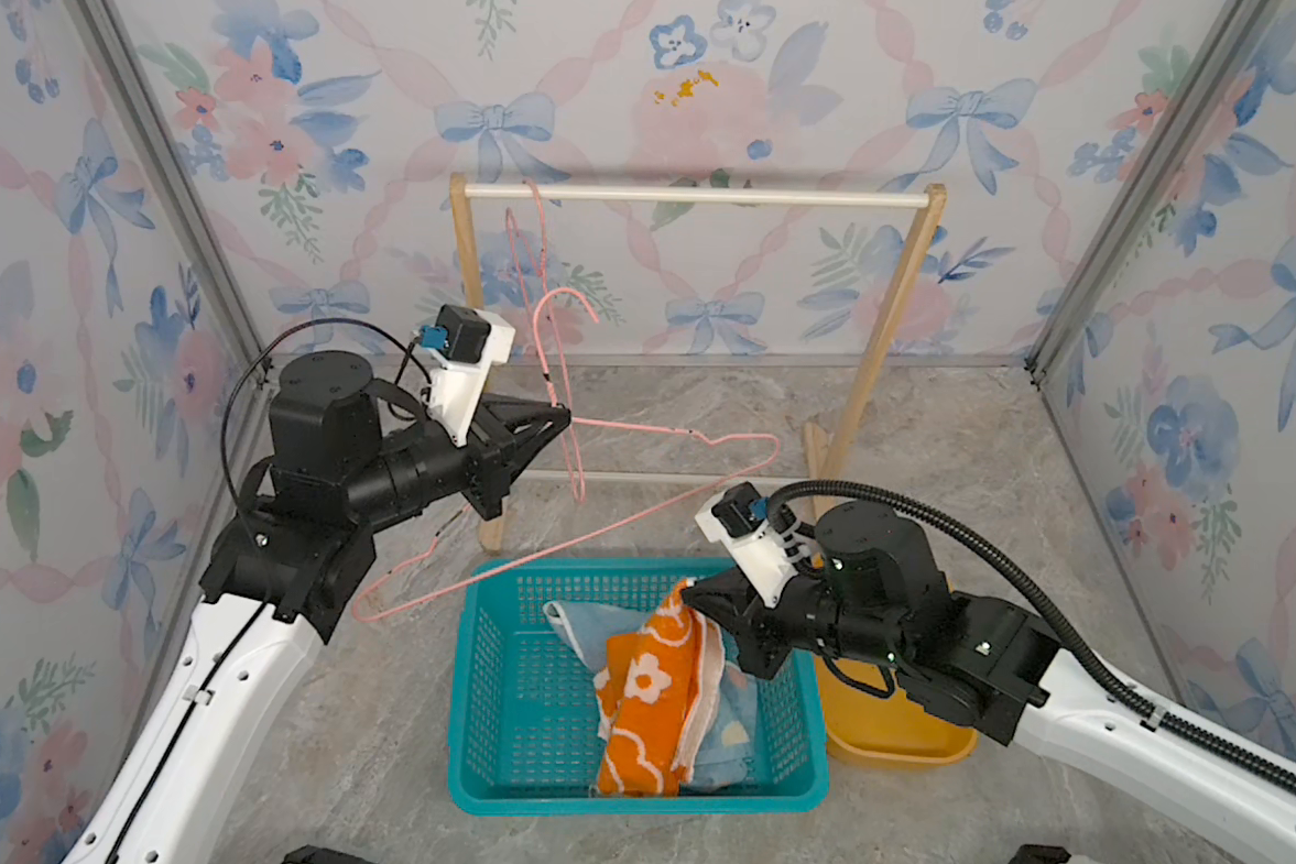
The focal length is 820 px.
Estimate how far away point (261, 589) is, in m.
0.478
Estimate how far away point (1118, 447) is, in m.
1.100
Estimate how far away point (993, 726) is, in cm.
53.0
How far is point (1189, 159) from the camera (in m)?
0.968
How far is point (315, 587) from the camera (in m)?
0.482
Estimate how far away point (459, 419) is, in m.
0.575
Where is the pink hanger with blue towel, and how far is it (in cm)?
(526, 266), 114.3 cm
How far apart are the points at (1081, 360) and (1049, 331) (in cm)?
6.3
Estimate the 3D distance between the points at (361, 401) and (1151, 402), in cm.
99.4
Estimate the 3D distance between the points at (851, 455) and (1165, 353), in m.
0.394
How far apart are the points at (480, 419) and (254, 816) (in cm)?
53.4
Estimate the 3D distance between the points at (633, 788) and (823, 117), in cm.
77.9
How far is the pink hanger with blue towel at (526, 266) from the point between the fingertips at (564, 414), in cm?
53.8
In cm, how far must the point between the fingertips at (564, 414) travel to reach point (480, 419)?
9.1
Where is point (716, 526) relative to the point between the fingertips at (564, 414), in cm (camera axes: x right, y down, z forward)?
11.8, 8.8, -2.5
